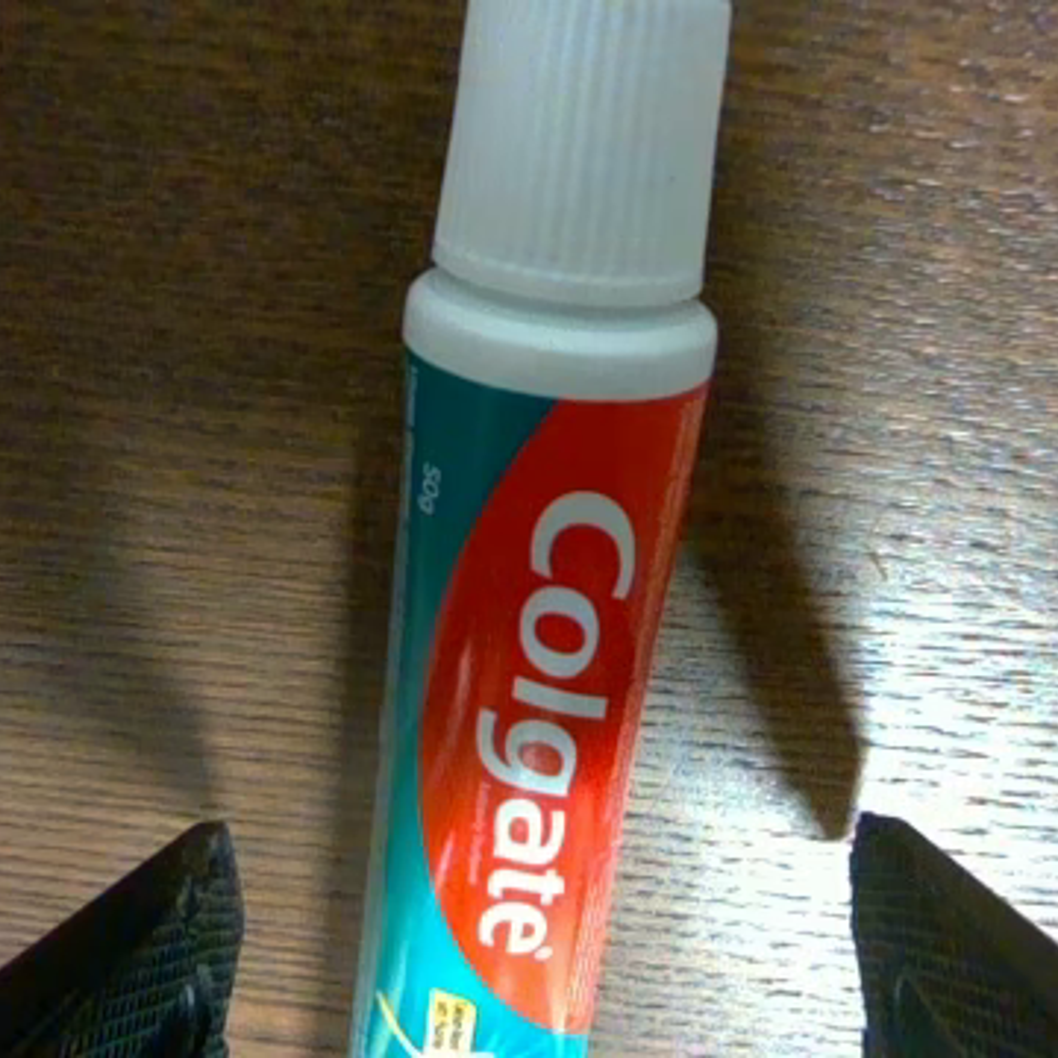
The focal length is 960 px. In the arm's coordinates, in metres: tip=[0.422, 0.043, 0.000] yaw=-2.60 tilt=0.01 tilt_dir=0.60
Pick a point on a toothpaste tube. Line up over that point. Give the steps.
Toothpaste tube: at (559, 321)
Spot straight below the gripper: (518, 875)
Gap right in the image ≈ 0.003 m
Gap up in the image ≈ 0.058 m
Image right, in the arm's axes = (cos(yaw), sin(yaw)) = (cos(-2.60), sin(-2.60)) = (-0.857, -0.516)
Image up, in the arm's axes = (-sin(yaw), cos(yaw)) = (0.516, -0.857)
Move = gap right · image right + gap up · image up = 0.003 · (-0.857, -0.516) + 0.058 · (0.516, -0.857) = (0.027, -0.051) m
New position = tip + move = (0.422, 0.043) + (0.027, -0.051) = (0.449, -0.008) m
Length of the move = √(0.027² + (-0.051)²) = 0.058 m
Lined up before moving (within 0.02 m)? 0.058 ≥ 0.02, so no
